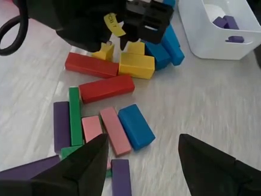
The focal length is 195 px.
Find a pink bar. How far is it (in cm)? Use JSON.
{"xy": [115, 130], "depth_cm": 28.9}
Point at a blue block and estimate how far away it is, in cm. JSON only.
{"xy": [136, 125], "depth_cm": 28.5}
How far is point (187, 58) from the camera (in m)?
0.397
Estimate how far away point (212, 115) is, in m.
0.344
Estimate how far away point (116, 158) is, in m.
0.285
